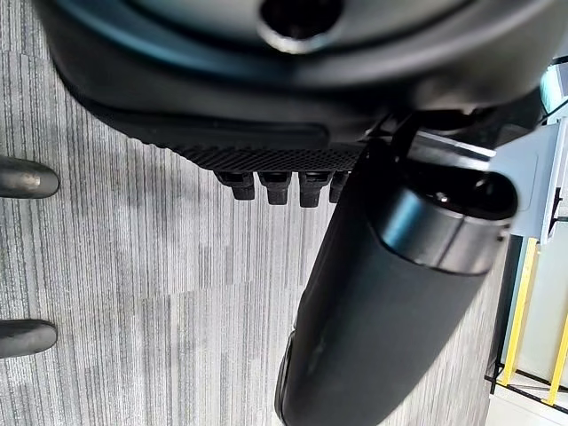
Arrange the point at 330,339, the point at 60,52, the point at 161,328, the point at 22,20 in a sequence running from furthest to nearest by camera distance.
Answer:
the point at 161,328, the point at 22,20, the point at 330,339, the point at 60,52

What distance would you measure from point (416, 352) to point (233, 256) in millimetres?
719

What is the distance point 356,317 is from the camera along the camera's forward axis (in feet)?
0.212

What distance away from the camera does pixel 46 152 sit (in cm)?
48.5

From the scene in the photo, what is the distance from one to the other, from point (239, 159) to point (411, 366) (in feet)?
0.257

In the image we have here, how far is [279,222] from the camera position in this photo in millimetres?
841

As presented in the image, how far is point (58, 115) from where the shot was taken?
48.7cm

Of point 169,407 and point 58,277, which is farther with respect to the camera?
point 169,407

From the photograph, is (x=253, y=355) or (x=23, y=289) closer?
(x=23, y=289)

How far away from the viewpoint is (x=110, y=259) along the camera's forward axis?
1.865 feet

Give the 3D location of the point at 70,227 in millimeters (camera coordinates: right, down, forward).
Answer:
(-437, 6, 520)

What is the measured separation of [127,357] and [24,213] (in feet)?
1.189

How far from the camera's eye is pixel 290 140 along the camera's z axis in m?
0.062

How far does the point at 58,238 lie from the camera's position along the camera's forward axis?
0.511 meters

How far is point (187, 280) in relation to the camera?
2.221 ft

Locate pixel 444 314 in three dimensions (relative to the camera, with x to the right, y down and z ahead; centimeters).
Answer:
(3.4, 2.1, 6.2)

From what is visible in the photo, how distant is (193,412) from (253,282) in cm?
37.6

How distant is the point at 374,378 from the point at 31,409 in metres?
0.769

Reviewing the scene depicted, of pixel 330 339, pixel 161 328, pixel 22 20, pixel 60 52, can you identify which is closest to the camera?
pixel 60 52

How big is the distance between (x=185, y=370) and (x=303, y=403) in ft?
2.506

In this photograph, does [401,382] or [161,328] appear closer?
[401,382]

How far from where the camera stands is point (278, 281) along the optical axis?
2.880 ft

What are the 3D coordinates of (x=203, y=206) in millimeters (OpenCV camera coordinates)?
(-236, -45, 678)
